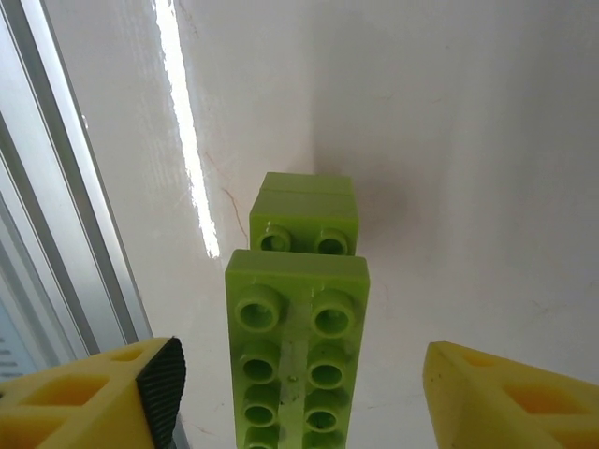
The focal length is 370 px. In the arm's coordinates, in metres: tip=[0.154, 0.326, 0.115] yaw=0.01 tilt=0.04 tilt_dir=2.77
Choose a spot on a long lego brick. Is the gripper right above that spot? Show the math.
Long lego brick: pixel (298, 346)
Spot straight below the gripper: (303, 355)
Offset right in the picture: about -0.001 m
Offset up in the picture: about 0.002 m
Picture right, in the arm's axes = (cos(yaw), sin(yaw)) = (cos(0.01), sin(0.01)) = (1.000, 0.010)
Picture up, in the arm's axes = (-sin(yaw), cos(yaw)) = (-0.010, 1.000)
Move = offset right * picture right + offset up * picture up = -0.001 * (1.000, 0.010) + 0.002 * (-0.010, 1.000) = (-0.001, 0.002) m
Goal = tip + move = (0.154, 0.326) + (-0.001, 0.002) = (0.153, 0.328) m
Distance to move = sqrt((-0.001)^2 + 0.002^2) = 0.002 m
Lined up (within 0.02 m)? 0.002 < 0.02, so yes
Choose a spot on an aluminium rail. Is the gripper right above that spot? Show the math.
Aluminium rail: pixel (65, 243)
Spot straight below the gripper: (303, 355)
Offset right in the picture: about -0.138 m
Offset up in the picture: about -0.029 m (as if seen from straight overhead; perspective puts the point's pixel above the landing spot)
Picture right, in the arm's axes = (cos(yaw), sin(yaw)) = (cos(0.01), sin(0.01)) = (1.000, 0.010)
Picture up, in the arm's axes = (-sin(yaw), cos(yaw)) = (-0.010, 1.000)
Move = offset right * picture right + offset up * picture up = -0.138 * (1.000, 0.010) + (-0.029) * (-0.010, 1.000) = (-0.138, -0.030) m
Goal = tip + move = (0.154, 0.326) + (-0.138, -0.030) = (0.016, 0.296) m
Distance to move = sqrt((-0.138)^2 + (-0.030)^2) = 0.141 m
Lined up (within 0.02 m)? 0.141 >= 0.02, so no
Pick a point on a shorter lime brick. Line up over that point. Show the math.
Shorter lime brick: pixel (304, 217)
Spot straight below the gripper: (303, 355)
Offset right in the picture: about 0.000 m
Offset up in the picture: about 0.028 m
Picture right, in the arm's axes = (cos(yaw), sin(yaw)) = (cos(0.01), sin(0.01)) = (1.000, 0.010)
Picture up, in the arm's axes = (-sin(yaw), cos(yaw)) = (-0.010, 1.000)
Move = offset right * picture right + offset up * picture up = 0.000 * (1.000, 0.010) + 0.028 * (-0.010, 1.000) = (0.000, 0.028) m
Goal = tip + move = (0.154, 0.326) + (0.000, 0.028) = (0.154, 0.354) m
Distance to move = sqrt(0.000^2 + 0.028^2) = 0.028 m
Lined up before the move (within 0.02 m)? 0.028 >= 0.02, so no
